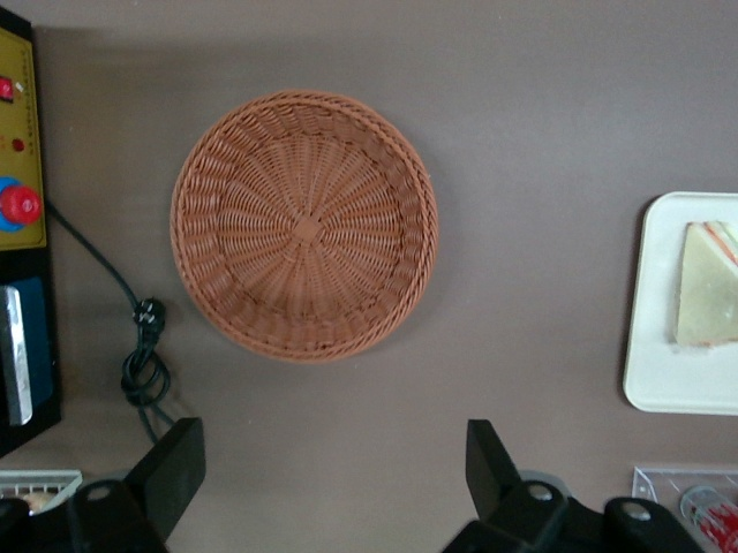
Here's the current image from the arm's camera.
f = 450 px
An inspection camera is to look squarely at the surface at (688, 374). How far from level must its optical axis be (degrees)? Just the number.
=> 89
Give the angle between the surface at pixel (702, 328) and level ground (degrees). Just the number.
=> 1
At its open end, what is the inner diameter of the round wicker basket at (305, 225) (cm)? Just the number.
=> 27.5
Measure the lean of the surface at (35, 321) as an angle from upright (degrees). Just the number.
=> 13
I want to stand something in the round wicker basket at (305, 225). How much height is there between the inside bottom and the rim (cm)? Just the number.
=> 4.4
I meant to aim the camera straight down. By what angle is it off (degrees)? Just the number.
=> 8
